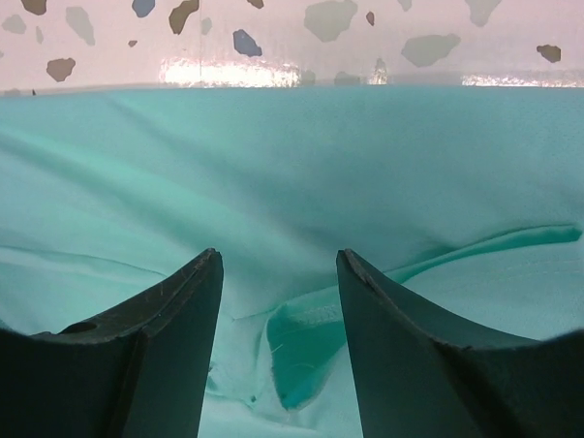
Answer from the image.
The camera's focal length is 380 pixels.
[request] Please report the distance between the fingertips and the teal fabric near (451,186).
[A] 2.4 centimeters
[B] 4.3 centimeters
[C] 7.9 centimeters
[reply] C
